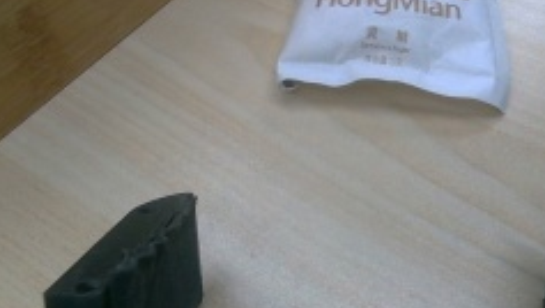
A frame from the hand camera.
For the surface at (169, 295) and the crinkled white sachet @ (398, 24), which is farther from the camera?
The crinkled white sachet @ (398, 24) is the farther one.

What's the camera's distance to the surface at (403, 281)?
Around 10.2 cm.

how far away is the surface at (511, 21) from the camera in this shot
Roughly 14.0 cm.

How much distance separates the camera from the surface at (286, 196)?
Somewhere near 11.5 cm.

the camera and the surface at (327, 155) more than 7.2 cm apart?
Yes

